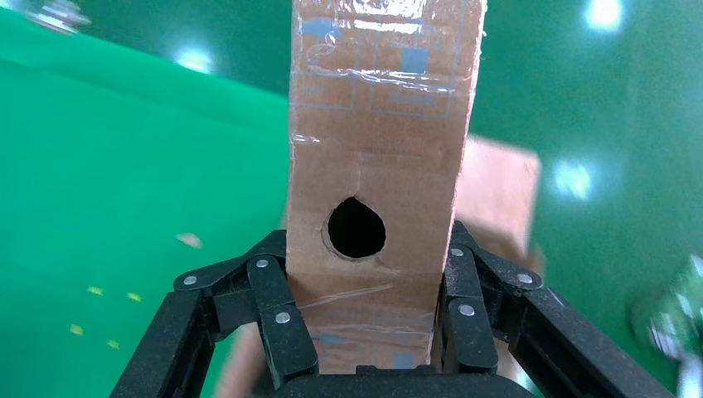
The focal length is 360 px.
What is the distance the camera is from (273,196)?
57.6cm

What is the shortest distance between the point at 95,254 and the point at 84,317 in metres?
0.104

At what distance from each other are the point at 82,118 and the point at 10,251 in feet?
0.773

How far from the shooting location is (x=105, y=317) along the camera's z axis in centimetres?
57.6

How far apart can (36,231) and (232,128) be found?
346 millimetres

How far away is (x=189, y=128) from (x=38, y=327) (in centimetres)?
39.3

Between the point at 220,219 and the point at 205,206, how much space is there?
0.031 metres

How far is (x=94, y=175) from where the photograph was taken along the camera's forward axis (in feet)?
1.859

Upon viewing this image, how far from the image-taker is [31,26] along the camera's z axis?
1.883ft

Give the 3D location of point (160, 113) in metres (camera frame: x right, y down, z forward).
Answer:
(-0.309, -0.143, 0.574)

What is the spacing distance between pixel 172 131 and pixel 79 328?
0.347 metres

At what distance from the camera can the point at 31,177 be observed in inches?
22.08

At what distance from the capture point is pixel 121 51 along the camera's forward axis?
1.878ft

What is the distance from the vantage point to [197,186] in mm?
575

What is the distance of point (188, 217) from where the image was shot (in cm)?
57.5

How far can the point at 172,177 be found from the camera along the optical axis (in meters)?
0.573

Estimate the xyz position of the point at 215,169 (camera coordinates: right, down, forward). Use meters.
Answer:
(-0.222, -0.053, 0.576)

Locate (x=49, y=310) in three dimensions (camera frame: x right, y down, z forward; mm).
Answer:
(-482, 170, 566)
